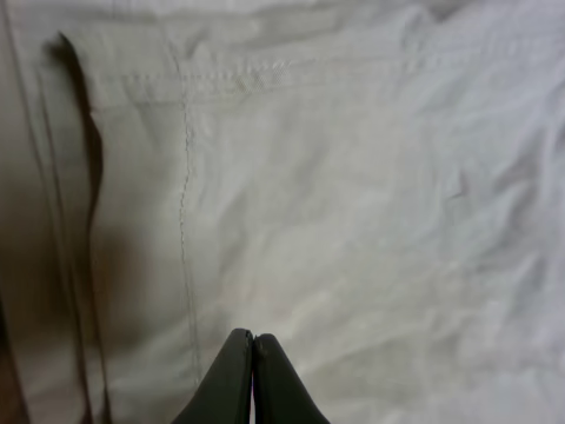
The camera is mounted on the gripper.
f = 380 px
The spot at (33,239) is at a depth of 10 centimetres.
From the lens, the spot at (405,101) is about 16 centimetres away.
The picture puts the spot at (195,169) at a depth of 12 centimetres.
